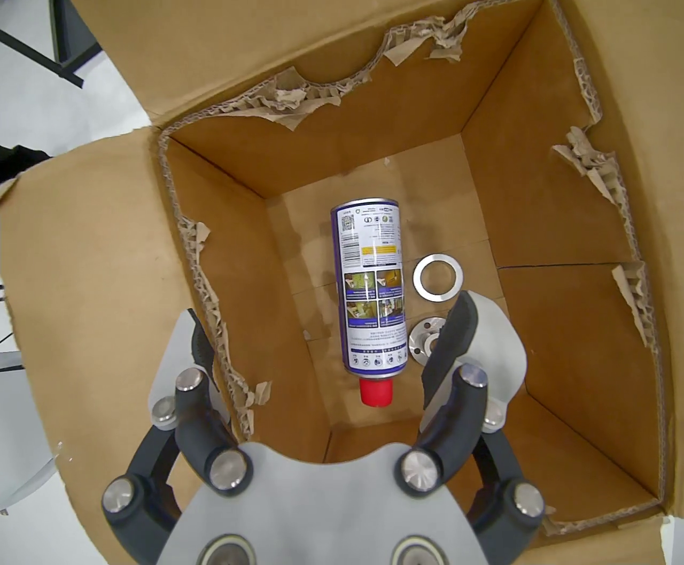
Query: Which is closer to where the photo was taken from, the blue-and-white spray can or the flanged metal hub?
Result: The blue-and-white spray can, I think.
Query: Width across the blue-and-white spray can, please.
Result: Around 60 mm across.
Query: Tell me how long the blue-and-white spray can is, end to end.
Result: Approximately 197 mm.
